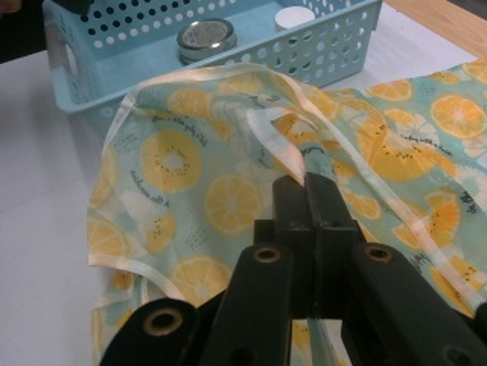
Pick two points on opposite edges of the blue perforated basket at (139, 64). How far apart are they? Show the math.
Real span ~ 29.3 cm
Edges: (49, 56), (364, 56)
Span in pixels = 364 - 49 = 315 px
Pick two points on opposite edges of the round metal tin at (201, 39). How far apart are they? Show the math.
Real span ~ 6.6 cm
Edges: (178, 47), (233, 29)
Span in pixels = sqrt((233 - 178)**2 + (47 - 29)**2) = 58 px
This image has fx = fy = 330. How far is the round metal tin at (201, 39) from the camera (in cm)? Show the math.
Distance = focal length * real span / span in pixels = 330 * 6.6 / 58 = 37.6 cm
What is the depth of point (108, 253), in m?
0.20
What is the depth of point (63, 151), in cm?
33.1
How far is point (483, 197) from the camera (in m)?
0.25
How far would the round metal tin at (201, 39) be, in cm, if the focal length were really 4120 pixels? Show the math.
Distance = focal length * real span / span in pixels = 4120 * 6.6 / 58 = 468.8 cm
